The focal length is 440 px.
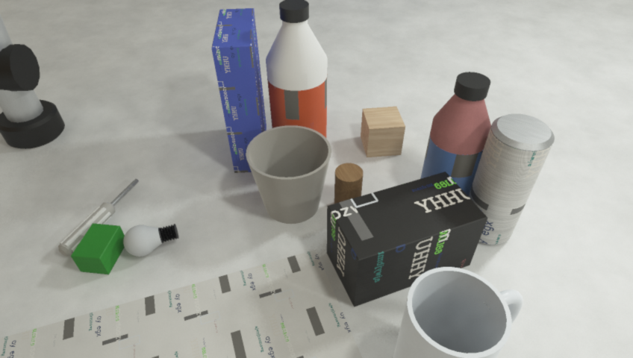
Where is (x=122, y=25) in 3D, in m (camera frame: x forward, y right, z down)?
(0.874, -0.389, -0.308)

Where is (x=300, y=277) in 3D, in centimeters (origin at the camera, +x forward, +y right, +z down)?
(43.0, -1.6, 9.7)

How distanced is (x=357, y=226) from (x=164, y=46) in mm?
600

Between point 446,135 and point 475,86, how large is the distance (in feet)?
0.17

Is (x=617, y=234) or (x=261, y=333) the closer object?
(x=261, y=333)

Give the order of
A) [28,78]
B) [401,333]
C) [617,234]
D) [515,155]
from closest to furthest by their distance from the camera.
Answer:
[401,333], [515,155], [617,234], [28,78]

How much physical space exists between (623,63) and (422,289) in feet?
2.22

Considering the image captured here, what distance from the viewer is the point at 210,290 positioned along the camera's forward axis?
16.53 inches

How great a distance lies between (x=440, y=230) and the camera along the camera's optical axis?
0.38 metres

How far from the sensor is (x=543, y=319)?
0.40 meters

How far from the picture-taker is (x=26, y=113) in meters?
0.57

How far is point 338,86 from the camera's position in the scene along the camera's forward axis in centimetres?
69.6

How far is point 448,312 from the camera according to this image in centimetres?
34.0

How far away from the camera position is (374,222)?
15.19 inches

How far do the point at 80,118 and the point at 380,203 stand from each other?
47.8 cm

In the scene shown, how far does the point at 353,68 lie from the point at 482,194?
0.39 metres

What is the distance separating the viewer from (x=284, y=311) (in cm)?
40.3

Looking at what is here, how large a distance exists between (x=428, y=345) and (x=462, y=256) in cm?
17.0

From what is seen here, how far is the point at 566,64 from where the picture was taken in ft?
2.43

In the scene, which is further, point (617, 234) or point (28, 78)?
point (28, 78)

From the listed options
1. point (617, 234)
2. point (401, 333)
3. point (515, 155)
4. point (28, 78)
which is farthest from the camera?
point (28, 78)

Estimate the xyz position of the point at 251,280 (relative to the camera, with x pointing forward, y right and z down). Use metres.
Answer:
(0.428, -0.063, 0.100)
